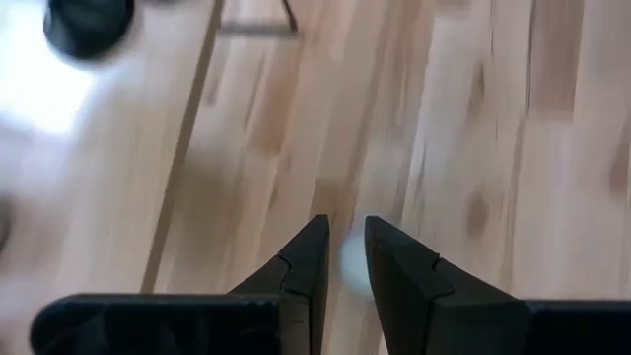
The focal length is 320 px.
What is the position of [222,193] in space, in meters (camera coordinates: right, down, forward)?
(-0.101, 0.014, 0.339)

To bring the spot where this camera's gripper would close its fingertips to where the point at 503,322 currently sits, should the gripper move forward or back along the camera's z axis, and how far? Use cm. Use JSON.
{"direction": "back", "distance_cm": 7.0}

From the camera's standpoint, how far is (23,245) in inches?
7.81

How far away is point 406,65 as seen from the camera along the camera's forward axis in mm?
319

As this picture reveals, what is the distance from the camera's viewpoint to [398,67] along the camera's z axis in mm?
321

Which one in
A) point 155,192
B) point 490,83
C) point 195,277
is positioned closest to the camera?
point 155,192

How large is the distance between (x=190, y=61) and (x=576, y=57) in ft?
1.08

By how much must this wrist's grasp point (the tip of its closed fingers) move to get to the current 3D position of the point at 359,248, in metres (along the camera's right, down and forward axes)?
(0.025, 0.037, 0.157)

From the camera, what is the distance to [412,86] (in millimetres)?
315

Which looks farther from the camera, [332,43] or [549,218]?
[332,43]

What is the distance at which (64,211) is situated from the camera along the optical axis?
19.6 centimetres

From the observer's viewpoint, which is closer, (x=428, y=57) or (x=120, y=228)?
(x=120, y=228)

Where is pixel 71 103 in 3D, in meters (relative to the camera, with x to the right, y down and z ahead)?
(-0.164, -0.051, 0.210)

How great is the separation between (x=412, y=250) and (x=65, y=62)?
25.9 cm

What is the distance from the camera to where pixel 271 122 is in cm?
34.1

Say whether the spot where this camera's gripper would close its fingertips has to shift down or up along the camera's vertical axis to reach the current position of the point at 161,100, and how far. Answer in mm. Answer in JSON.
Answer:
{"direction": "up", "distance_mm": 68}

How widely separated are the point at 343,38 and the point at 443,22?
0.10 meters

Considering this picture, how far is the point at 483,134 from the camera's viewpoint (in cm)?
29.3

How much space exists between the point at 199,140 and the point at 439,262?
13.05 inches

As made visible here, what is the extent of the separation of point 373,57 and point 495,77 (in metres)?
0.12

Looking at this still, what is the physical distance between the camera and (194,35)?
19.7 cm

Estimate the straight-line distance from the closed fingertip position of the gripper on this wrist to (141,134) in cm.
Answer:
15.3

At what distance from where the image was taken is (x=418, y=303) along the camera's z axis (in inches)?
2.50

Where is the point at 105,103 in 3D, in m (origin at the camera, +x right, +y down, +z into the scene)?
(-0.137, -0.050, 0.204)

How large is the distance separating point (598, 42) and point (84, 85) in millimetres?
420

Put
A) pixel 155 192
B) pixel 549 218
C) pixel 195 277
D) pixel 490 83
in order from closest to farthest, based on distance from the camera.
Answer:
pixel 155 192 → pixel 549 218 → pixel 490 83 → pixel 195 277
